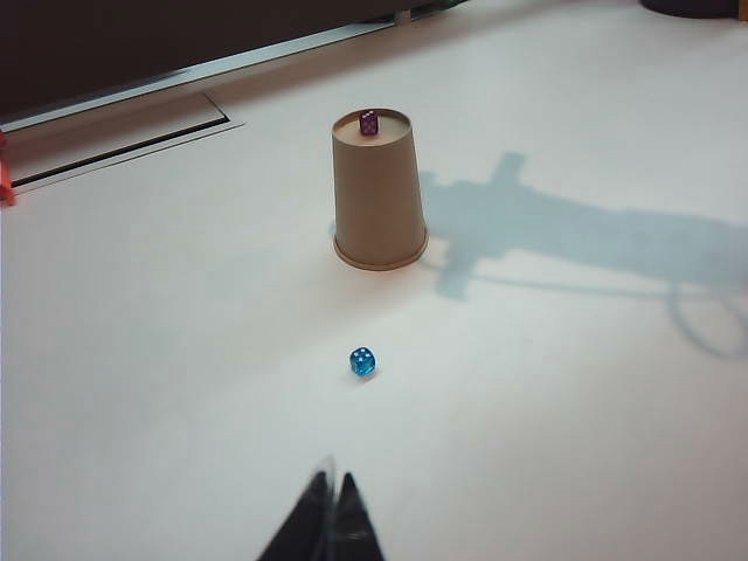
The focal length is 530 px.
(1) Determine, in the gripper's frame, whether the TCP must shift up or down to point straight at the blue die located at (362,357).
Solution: down
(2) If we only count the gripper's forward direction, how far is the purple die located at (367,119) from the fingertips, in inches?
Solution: about 11 inches
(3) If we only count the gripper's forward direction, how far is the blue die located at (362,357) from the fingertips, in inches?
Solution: about 7 inches
